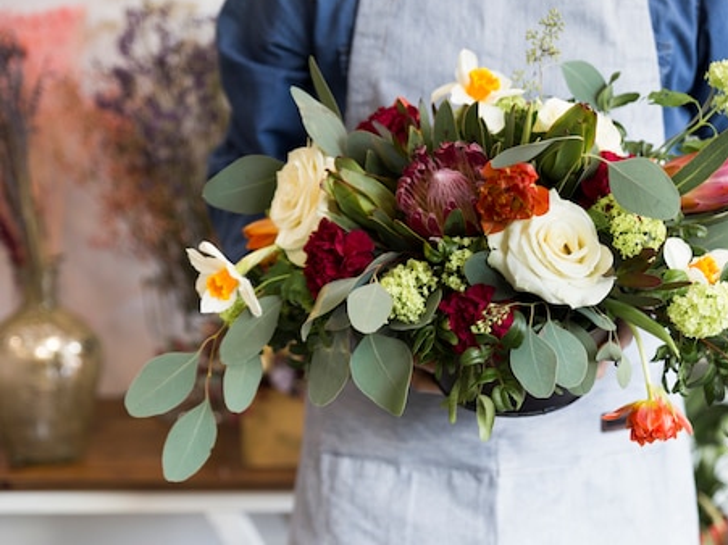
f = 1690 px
the flower arrangement @ 507,263 z-depth	1.20 m
the white daffodil @ 478,89 camera range	1.29 m
depth to the white rose @ 554,255	1.19 m
estimated depth of point 139,263	2.37 m
larger camera distance the pink protea @ 441,187 or the dried flower bunch @ 158,139	the dried flower bunch
nearer to lens (point 288,208 / point 76,358)	point 288,208
range to the orange bud @ 652,418	1.21 m
